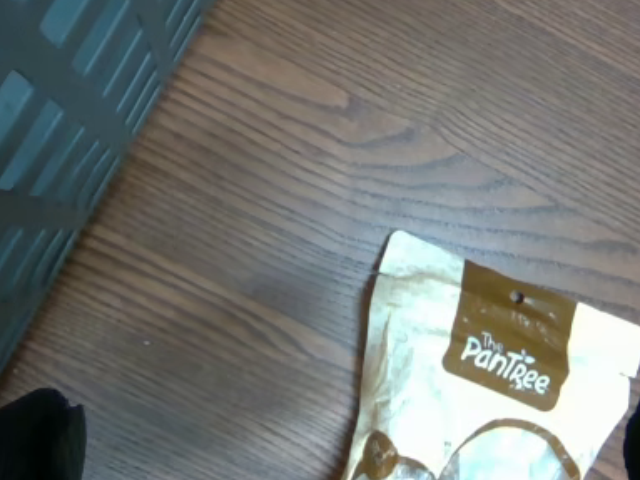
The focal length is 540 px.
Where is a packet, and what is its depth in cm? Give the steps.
Location: (503, 363)
Edges: (364, 380), (601, 442)
Size in the image = √((601 − 364)² + (442 − 380)²) = 245 px
True size ≈ 13.4 cm
Depth = focal length × true size / size in the image = 540 × 13.4 / 245 = 29.5 cm
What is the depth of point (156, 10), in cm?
18.9
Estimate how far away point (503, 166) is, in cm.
30.7
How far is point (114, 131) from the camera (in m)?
0.222
